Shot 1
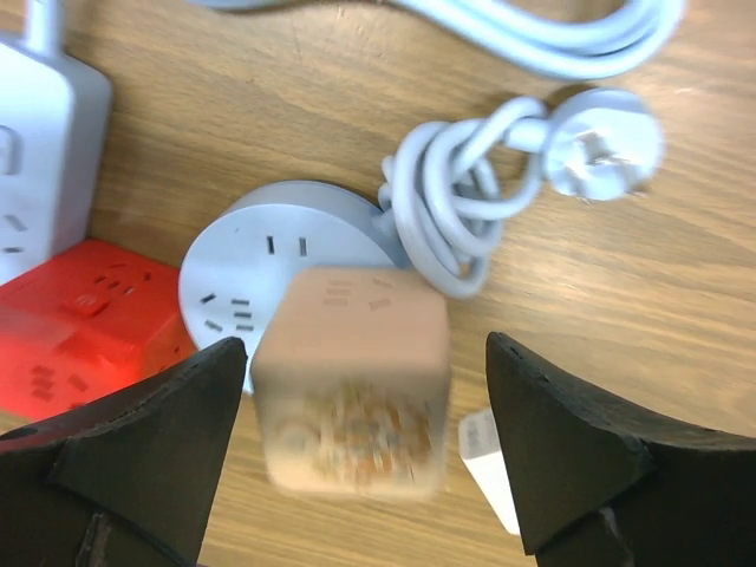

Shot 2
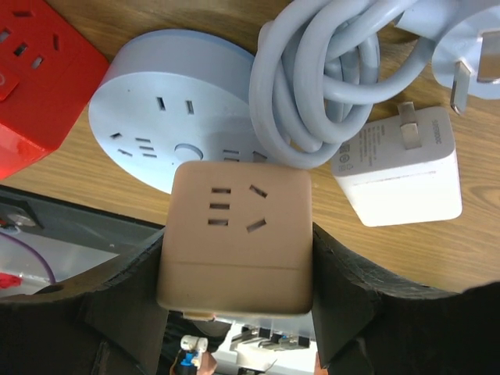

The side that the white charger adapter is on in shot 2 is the right.
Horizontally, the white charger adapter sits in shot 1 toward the left.
